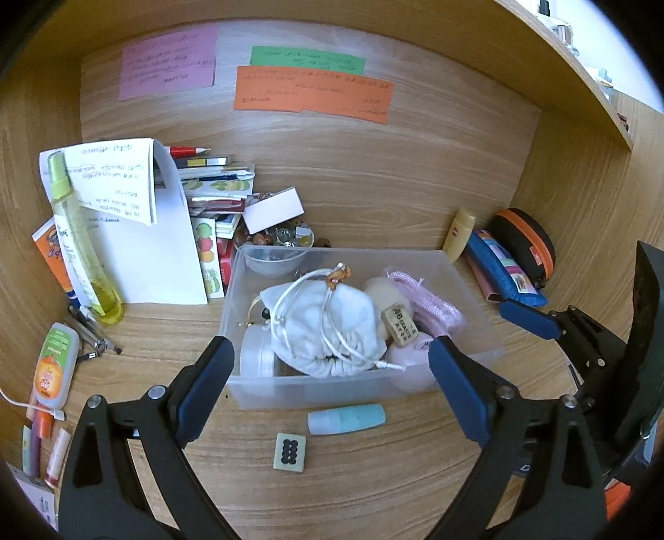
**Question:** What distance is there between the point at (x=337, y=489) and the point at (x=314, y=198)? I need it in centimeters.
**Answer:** approximately 36.0 cm

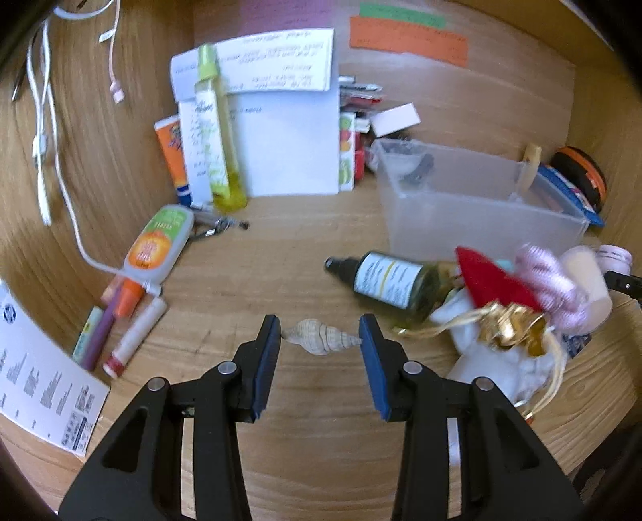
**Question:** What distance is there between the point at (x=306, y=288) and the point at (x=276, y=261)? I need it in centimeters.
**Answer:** approximately 4.6 cm

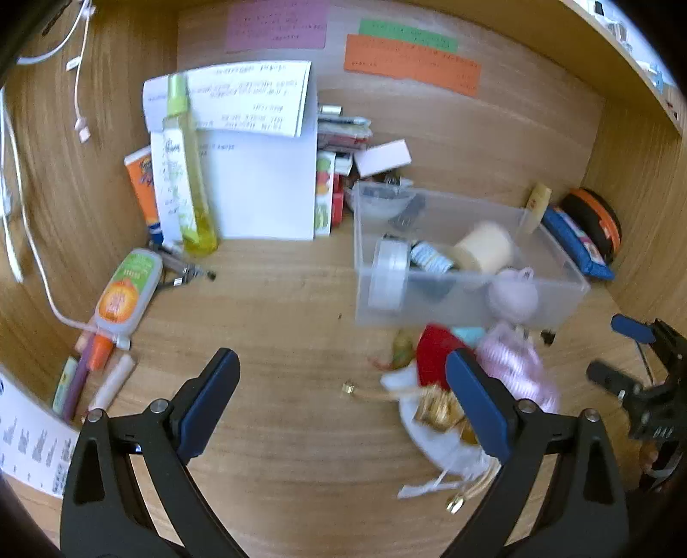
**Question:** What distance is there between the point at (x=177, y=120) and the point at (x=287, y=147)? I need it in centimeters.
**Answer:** approximately 12.3 cm

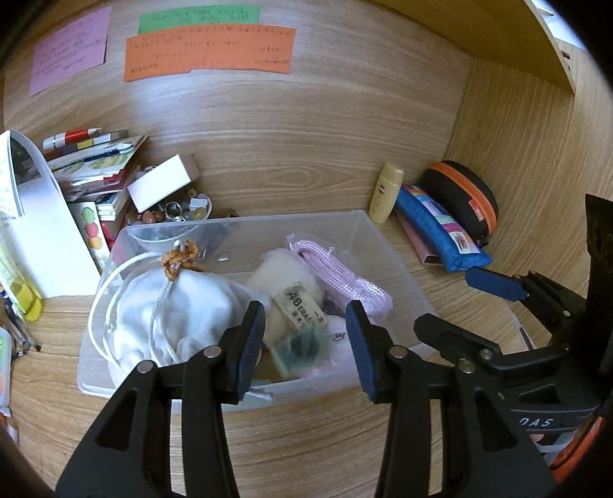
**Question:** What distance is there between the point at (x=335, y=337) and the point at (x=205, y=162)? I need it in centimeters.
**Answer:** approximately 25.9 cm

